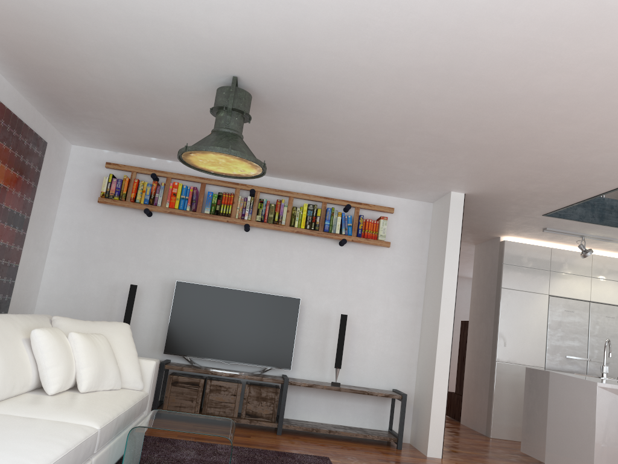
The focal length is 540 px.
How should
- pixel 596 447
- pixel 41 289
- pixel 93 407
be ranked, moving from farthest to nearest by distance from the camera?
pixel 41 289 > pixel 596 447 > pixel 93 407

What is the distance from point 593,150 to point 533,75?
1.24m

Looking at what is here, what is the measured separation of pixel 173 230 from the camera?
549 centimetres

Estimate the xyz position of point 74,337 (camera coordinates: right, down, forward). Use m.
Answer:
(-1.48, 0.66, 3.37)

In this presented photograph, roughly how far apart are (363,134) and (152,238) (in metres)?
2.54

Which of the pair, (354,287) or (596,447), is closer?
(596,447)

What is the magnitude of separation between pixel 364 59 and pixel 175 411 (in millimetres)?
3555

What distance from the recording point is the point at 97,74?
12.1 ft

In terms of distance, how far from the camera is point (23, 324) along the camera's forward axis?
3.24 m

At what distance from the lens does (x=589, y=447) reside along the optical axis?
4677 millimetres

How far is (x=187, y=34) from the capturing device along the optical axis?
3002 mm

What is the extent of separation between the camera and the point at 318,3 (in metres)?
2.56

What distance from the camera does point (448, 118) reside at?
3.63 meters

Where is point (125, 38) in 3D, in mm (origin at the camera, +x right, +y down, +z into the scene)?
(-1079, -1136, 3153)

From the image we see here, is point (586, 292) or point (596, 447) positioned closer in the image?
point (596, 447)

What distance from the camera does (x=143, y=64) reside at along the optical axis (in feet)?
11.3

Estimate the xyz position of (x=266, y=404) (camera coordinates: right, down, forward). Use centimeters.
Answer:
(-40, 162, 503)

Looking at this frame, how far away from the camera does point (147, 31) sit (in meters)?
3.03

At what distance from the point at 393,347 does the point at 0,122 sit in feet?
13.3

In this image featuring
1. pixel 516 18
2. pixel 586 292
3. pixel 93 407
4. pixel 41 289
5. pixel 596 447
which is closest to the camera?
pixel 516 18

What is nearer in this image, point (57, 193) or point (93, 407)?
point (93, 407)

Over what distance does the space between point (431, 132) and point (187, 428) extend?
2.58 meters

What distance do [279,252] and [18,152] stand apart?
254cm
